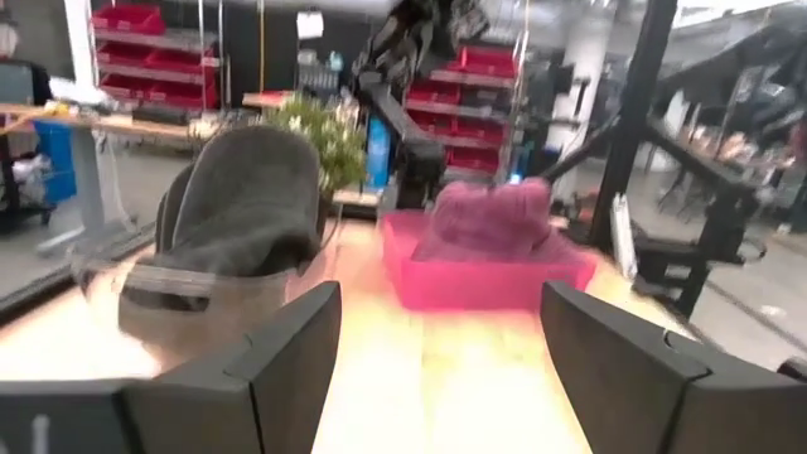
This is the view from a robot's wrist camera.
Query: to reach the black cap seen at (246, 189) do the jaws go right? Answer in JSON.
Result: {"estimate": false}
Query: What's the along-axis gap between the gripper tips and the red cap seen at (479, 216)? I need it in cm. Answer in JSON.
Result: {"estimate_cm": 38.4}
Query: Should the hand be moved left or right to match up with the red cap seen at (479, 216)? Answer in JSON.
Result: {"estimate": "right"}
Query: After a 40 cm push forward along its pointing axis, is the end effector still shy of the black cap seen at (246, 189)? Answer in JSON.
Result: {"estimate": false}
